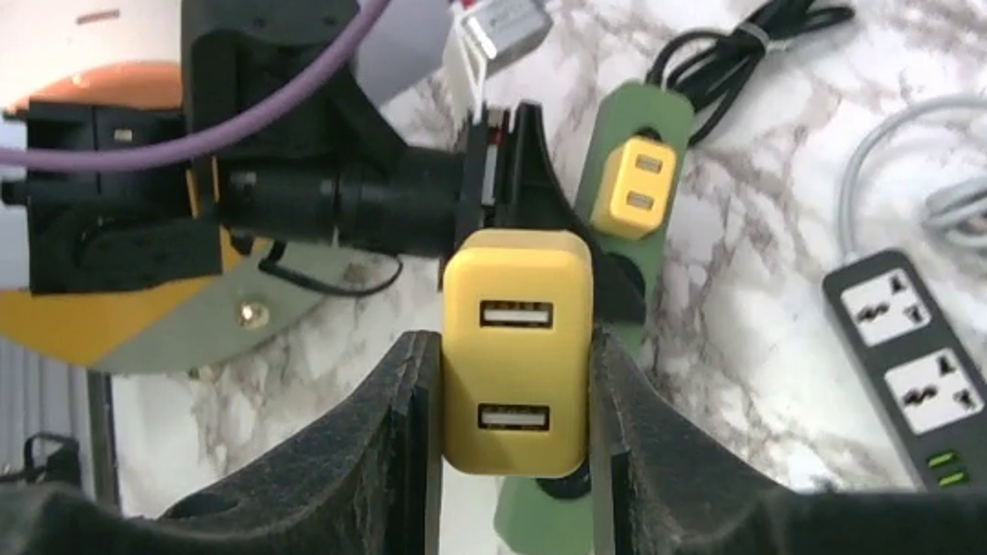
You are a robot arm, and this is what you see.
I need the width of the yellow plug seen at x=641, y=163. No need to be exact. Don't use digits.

three centimetres

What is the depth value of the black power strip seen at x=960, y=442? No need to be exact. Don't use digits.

thirty-seven centimetres

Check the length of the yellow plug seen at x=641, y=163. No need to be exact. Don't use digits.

five centimetres

